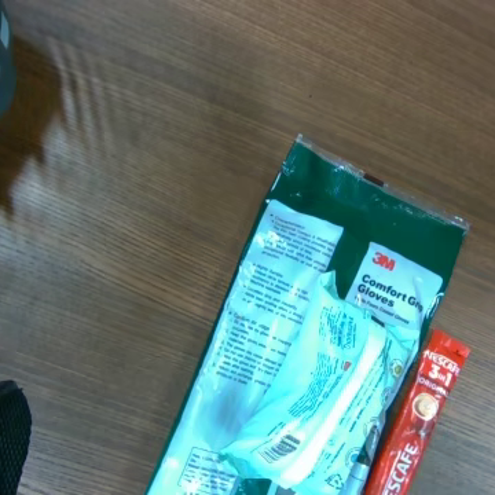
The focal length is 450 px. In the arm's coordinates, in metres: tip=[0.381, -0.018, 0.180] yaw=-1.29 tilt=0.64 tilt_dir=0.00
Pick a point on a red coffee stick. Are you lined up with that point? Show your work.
Red coffee stick: pixel (443, 356)
Where the gripper would land if lowered vertically: (221, 349)
Gap right in the picture ≈ 0.151 m
Gap up in the picture ≈ -0.007 m
Picture right, in the arm's axes = (cos(yaw), sin(yaw)) = (cos(-1.29), sin(-1.29)) = (0.277, -0.961)
Picture up, in the arm's axes = (-sin(yaw), cos(yaw)) = (0.961, 0.277)
Move = gap right * picture right + gap up * picture up = 0.151 * (0.277, -0.961) + (-0.007) * (0.961, 0.277) = (0.035, -0.147) m
New position = tip + move = (0.381, -0.018) + (0.035, -0.147) = (0.416, -0.165) m
Distance to move = sqrt(0.035^2 + (-0.147)^2) = 0.151 m
Lined up (within 0.02 m)? 0.151 >= 0.02, so no
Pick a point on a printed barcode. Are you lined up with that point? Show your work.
Printed barcode: pixel (285, 447)
Where the gripper would land if lowered vertically: (221, 349)
Gap right in the picture ≈ 0.034 m
Gap up in the picture ≈ -0.050 m
Picture right, in the arm's axes = (cos(yaw), sin(yaw)) = (cos(-1.29), sin(-1.29)) = (0.277, -0.961)
Picture up, in the arm's axes = (-sin(yaw), cos(yaw)) = (0.961, 0.277)
Move = gap right * picture right + gap up * picture up = 0.034 * (0.277, -0.961) + (-0.050) * (0.961, 0.277) = (-0.039, -0.047) m
New position = tip + move = (0.381, -0.018) + (-0.039, -0.047) = (0.342, -0.065) m
Distance to move = sqrt((-0.039)^2 + (-0.047)^2) = 0.061 m
Lined up (within 0.02 m)? 0.061 >= 0.02, so no
